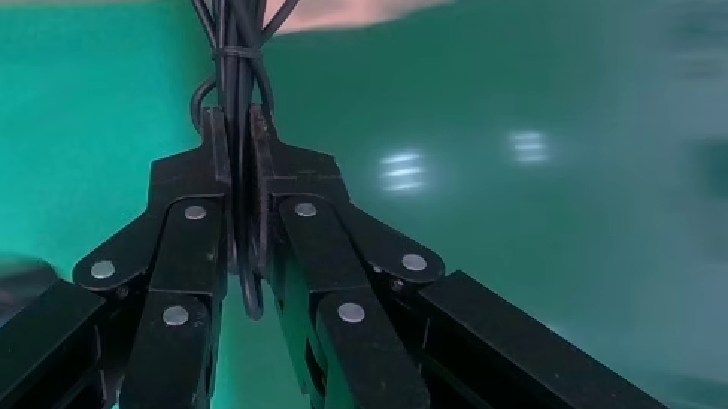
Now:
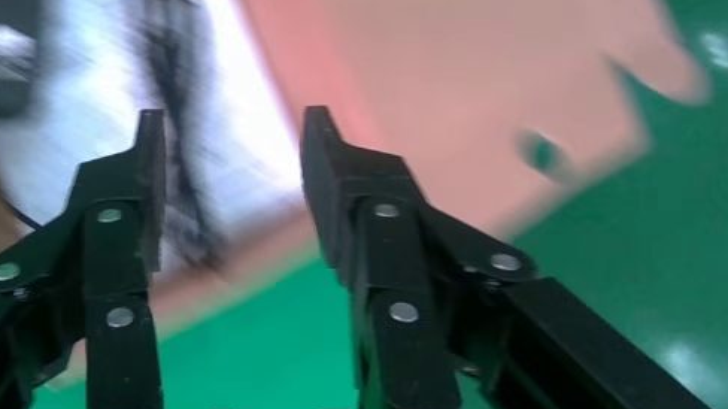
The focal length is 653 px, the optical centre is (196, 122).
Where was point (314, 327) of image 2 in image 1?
[115, 96]
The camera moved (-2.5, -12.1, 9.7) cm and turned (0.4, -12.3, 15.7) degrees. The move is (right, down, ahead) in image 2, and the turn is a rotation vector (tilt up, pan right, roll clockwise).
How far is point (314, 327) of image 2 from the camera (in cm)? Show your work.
In image 1: (115, 96)
Lens distortion: small
Without the rotation = (115, 96) rotated by (-0.4, 12.3, -15.7) degrees = (251, 104)
Shift in y = 104 − 327 = -223 px
Pixels from centre = 104 − 122 = -18 px
Depth = (focal length × move down − pixels from centre × move ahead) / shift = (653 × (-12.1) − (-18) × 9.7) / (-223) = (-7901.3 − (-174.6)) / (-223) = -7726.7 / (-223) = 34.6 cm
